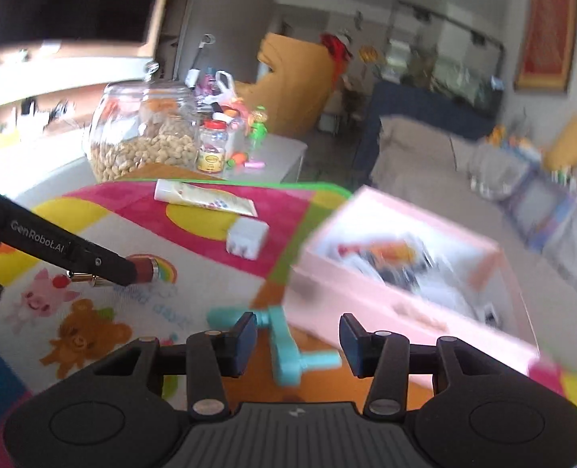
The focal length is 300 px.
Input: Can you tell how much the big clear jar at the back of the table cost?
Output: No, I can't tell its price from the photo.
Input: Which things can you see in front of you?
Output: I can see a teal crank-shaped toy, a pale purple cube, a long white block, a reddish rounded piece, a white open box with things inside, a clear jar of beige pieces, and a smaller jar with a red lid on a colorful tablecloth.
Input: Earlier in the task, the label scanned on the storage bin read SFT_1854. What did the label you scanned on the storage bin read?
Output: SFT_1854
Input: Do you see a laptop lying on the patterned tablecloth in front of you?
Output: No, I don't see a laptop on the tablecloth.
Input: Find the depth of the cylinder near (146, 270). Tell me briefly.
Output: I'd say 0.22 meters.
